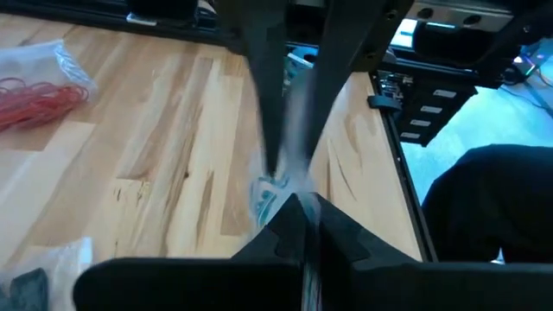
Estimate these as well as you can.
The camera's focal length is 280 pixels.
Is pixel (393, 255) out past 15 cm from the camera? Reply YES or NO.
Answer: NO
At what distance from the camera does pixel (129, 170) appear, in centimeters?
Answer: Roughly 32.8 cm from the viewpoint.
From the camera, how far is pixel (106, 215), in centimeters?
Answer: Approximately 29.1 cm.
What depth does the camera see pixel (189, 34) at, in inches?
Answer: Estimated at 19.7 in.
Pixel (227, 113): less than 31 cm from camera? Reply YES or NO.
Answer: NO
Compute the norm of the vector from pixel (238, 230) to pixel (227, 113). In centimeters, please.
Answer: Looks like 18.2 cm.
